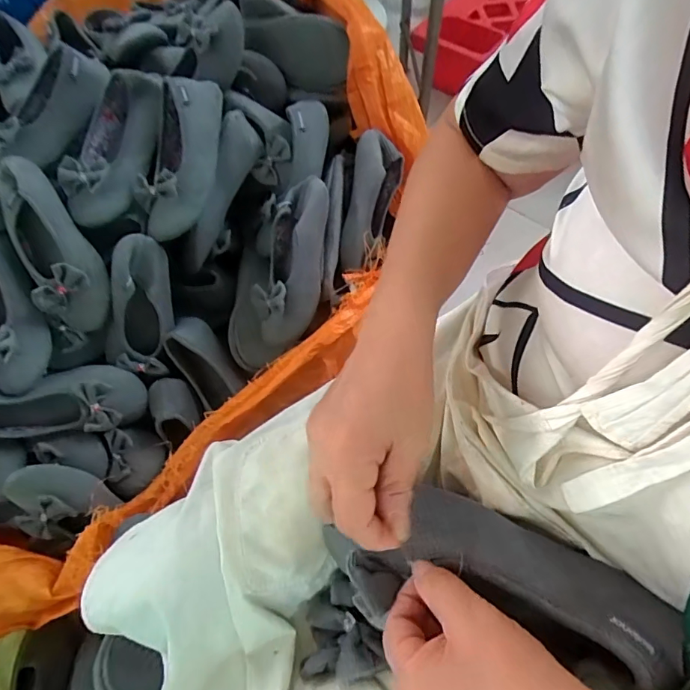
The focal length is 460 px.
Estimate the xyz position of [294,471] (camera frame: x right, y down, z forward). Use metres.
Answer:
(-0.039, 0.098, 0.360)

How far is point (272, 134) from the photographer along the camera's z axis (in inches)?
27.41

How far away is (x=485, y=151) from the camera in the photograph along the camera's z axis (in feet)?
1.034

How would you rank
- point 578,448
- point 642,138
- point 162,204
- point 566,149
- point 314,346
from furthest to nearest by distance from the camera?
point 162,204, point 314,346, point 566,149, point 578,448, point 642,138

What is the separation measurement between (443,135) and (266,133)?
434 mm

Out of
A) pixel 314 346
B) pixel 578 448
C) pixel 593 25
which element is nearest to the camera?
pixel 593 25

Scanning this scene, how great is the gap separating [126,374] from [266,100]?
49.5 cm

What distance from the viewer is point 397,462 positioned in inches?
10.64

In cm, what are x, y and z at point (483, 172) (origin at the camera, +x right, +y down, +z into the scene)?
(10.1, -12.6, 33.8)

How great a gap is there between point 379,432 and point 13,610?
594 millimetres

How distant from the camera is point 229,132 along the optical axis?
0.695 m

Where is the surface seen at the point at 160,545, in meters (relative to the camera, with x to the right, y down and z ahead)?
(-0.144, 0.157, 0.360)

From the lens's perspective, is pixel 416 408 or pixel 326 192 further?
pixel 326 192

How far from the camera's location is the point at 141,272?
651 millimetres

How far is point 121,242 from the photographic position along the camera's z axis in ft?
2.063

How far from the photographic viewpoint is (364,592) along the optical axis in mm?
290

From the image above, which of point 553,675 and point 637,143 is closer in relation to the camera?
point 637,143

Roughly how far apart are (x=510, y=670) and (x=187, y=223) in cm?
60.5

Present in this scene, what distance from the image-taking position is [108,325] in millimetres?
676

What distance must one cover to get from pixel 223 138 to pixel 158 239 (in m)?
0.186

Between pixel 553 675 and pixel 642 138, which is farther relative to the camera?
pixel 553 675

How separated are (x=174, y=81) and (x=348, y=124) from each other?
10.96 inches

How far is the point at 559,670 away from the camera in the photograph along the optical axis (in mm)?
220
